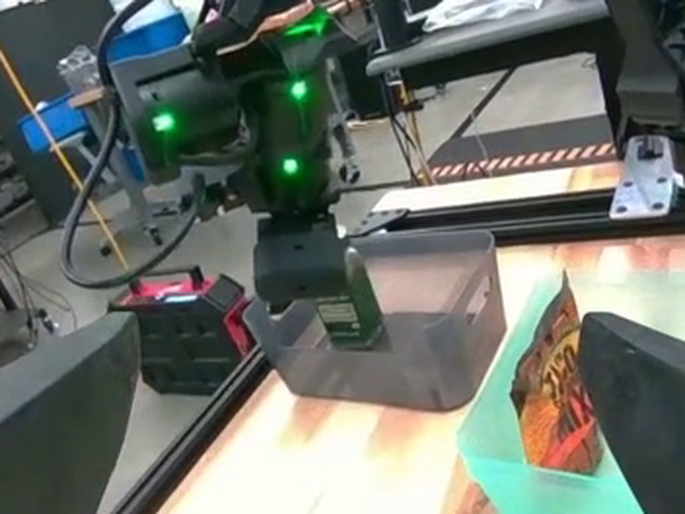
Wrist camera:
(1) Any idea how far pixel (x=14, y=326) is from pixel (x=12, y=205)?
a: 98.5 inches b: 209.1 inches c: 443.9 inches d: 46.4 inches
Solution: a
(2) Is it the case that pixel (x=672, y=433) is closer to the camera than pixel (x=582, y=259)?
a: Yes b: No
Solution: a
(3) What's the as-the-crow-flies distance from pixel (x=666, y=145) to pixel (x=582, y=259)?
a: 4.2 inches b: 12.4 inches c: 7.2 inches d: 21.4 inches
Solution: c
